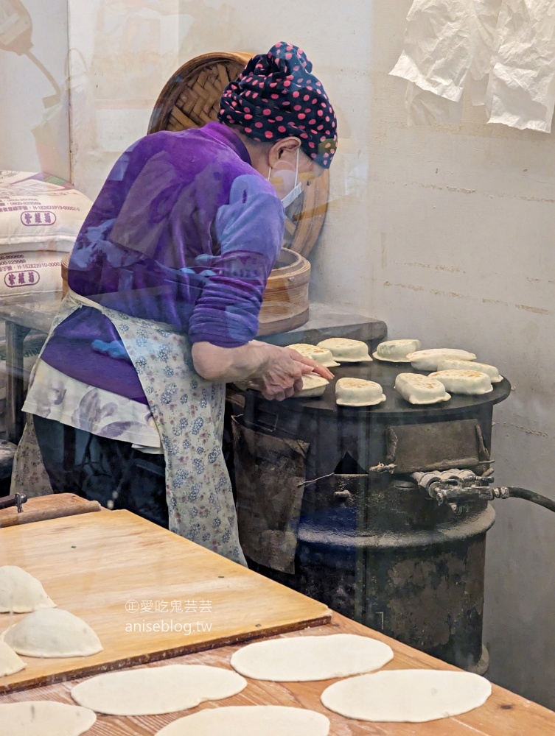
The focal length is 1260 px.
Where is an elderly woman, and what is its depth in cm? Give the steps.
Position in the image: (178, 308)
Edge pixels: (105, 503), (281, 43)
Size in pixels = sqrt((281 - 105)**2 + (503 - 43)**2) = 493 px
Physical size ~ 100.6 cm
Depth = focal length * physical size / size in pixels = 1260 * 100.6 / 493 = 257.1 cm
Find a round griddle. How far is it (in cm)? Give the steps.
Position in the image: (393, 395)
Edge pixels: (281, 402), (506, 397)
Size in pixels = sqrt((506 - 281)**2 + (402 - 397)**2) = 225 px
Physical size ~ 51.5 cm
Depth = focal length * physical size / size in pixels = 1260 * 51.5 / 225 = 288.4 cm
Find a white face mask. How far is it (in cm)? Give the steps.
Position in the image: (295, 188)
Edge pixels: (288, 206), (297, 149)
Size in pixels = sqrt((297 - 288)**2 + (206 - 149)**2) = 58 px
Physical size ~ 12.1 cm
Depth = focal length * physical size / size in pixels = 1260 * 12.1 / 58 = 262.9 cm
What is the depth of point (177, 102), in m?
2.561
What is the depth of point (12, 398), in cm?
266.6
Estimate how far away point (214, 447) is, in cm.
268.5
